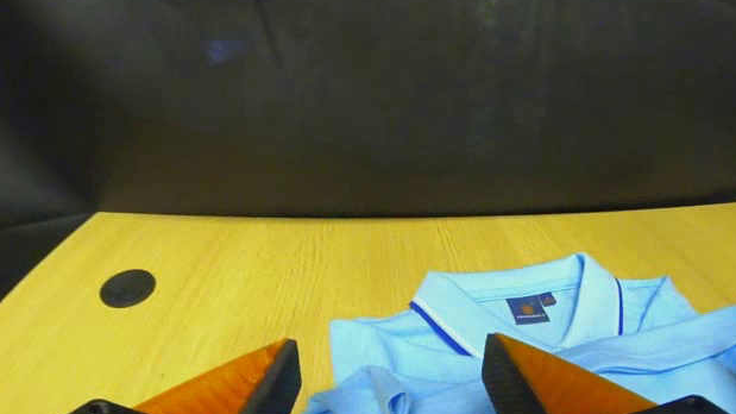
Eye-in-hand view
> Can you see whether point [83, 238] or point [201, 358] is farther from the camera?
point [83, 238]
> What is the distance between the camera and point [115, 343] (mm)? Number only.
217
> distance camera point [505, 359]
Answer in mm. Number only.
125
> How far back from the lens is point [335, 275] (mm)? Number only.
308
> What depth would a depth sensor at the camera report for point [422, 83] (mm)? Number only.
305
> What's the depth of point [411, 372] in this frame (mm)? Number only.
207
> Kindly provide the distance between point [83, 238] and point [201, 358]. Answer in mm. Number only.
261
